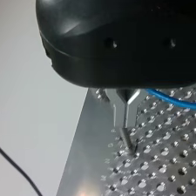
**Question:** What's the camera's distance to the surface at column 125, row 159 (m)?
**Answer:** 0.299m

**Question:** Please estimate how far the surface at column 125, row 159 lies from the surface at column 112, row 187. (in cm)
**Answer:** 3.4cm

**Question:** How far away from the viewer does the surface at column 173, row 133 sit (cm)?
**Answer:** 30.3cm

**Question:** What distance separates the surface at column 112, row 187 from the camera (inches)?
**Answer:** 11.3in

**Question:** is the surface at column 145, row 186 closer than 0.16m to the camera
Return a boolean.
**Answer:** False

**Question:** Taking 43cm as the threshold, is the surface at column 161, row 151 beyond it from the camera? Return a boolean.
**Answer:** False

